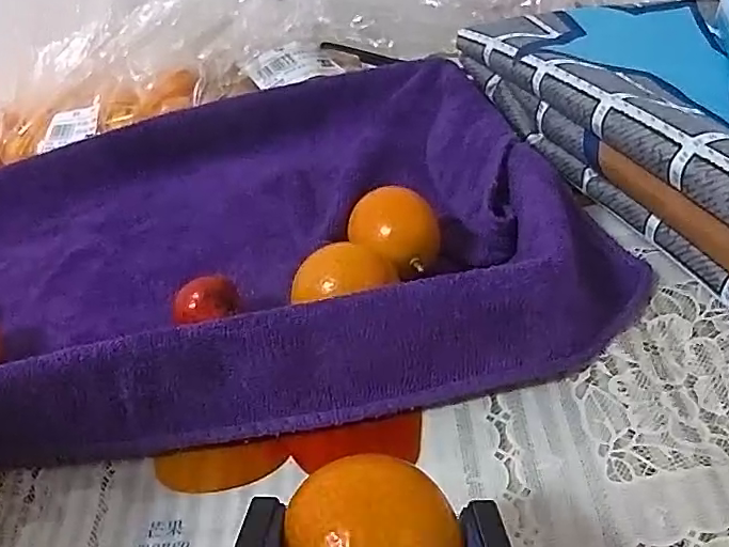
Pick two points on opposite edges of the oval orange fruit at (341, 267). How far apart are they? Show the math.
True size ~ 2.9 cm
Edge pixels: (294, 278), (385, 259)
Apparent size = sqrt((385 - 294)**2 + (278 - 259)**2) = 93 px
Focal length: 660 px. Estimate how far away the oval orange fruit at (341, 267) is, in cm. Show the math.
Distance from the camera = focal length * true size / apparent size = 660 * 2.9 / 93 = 20.6 cm
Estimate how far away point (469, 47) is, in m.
0.302
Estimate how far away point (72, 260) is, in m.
0.298
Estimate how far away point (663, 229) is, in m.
0.219
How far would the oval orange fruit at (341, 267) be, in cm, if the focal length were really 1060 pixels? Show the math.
Distance from the camera = focal length * true size / apparent size = 1060 * 2.9 / 93 = 33.1 cm
